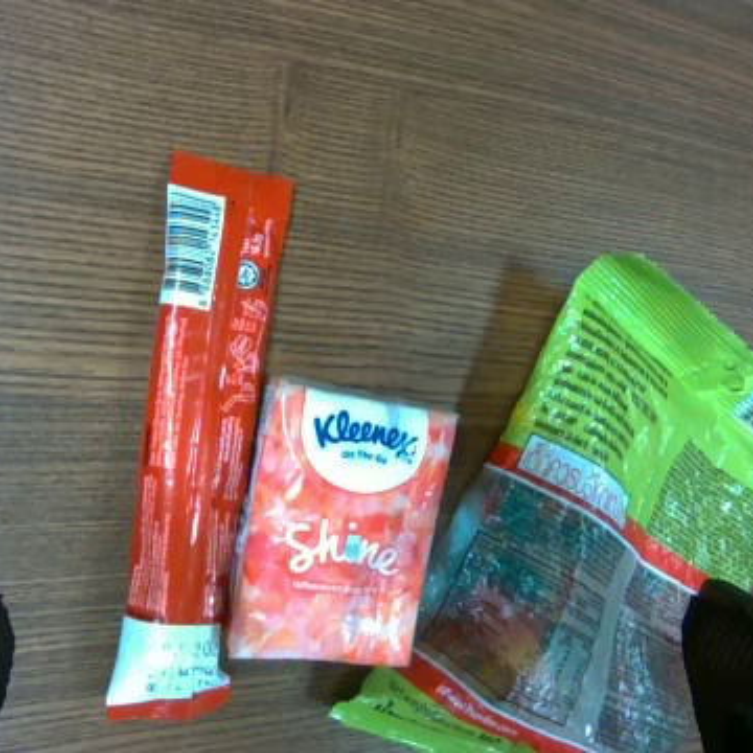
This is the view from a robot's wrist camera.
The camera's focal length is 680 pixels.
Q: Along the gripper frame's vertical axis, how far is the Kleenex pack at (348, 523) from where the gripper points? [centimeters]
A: Move the gripper 4.2 centimeters down.
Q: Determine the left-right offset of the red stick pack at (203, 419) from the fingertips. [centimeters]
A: About 3.9 centimeters left.
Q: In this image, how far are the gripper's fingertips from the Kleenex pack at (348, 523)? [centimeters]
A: 8.6 centimeters, roughly.
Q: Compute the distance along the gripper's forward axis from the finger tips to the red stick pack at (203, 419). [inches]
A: 3.5 inches ahead.
